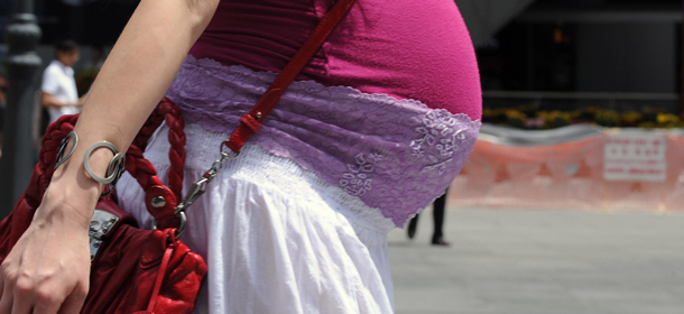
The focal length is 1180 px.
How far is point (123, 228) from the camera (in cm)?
129.1
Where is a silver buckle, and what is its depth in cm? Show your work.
Position in the image: (100, 230)
Opposite edges: (90, 260), (105, 211)
Span in pixels = √((105 - 90)² + (260 - 211)²) = 51 px
Real span ≈ 5.6 cm
Depth = focal length × real span / span in pixels = 1180 × 5.6 / 51 = 129.6 cm
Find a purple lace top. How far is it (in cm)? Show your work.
Position in the image: (339, 132)
Opposite edges: (175, 83), (458, 171)
Span in pixels = √((458 - 175)² + (171 - 83)²) = 296 px
Real span ≈ 33.4 cm
Depth = focal length × real span / span in pixels = 1180 × 33.4 / 296 = 133.1 cm
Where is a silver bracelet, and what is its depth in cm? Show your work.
Position in the image: (110, 168)
Opposite edges: (100, 141), (111, 193)
Span in pixels = √((111 - 100)² + (193 - 141)²) = 53 px
Real span ≈ 5.4 cm
Depth = focal length × real span / span in pixels = 1180 × 5.4 / 53 = 120.2 cm
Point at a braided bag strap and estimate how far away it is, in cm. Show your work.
Position in the image: (131, 159)
Opposite edges: (40, 151), (184, 163)
Span in pixels = √((184 - 40)² + (163 - 151)²) = 144 px
Real span ≈ 15.6 cm
Depth = focal length × real span / span in pixels = 1180 × 15.6 / 144 = 127.8 cm
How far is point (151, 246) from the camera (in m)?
1.256
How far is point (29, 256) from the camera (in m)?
1.156
